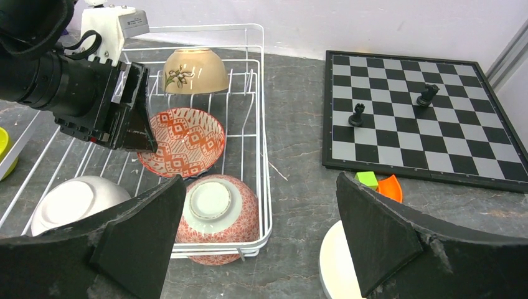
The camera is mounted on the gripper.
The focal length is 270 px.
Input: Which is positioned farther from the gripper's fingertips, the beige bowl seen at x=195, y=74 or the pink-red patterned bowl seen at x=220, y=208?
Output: the beige bowl
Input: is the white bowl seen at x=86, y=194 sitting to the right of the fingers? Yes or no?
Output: no
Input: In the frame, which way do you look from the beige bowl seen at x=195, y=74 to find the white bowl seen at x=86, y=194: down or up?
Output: down
